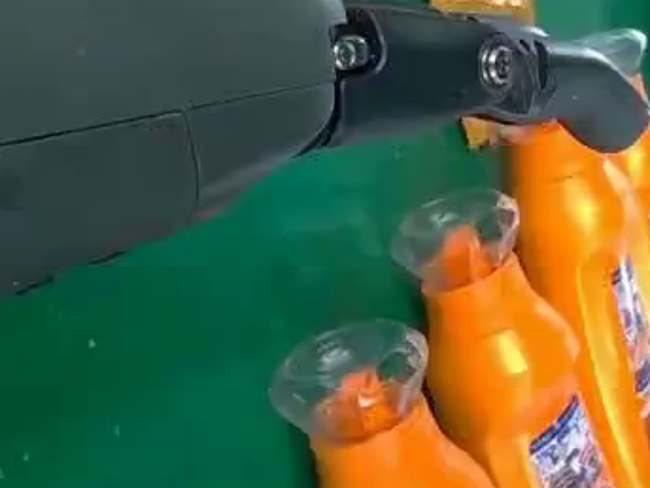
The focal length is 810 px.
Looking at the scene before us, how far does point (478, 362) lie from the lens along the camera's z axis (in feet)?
1.117

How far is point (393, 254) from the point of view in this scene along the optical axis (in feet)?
1.210

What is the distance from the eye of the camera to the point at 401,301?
0.380m

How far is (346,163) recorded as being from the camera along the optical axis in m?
0.357
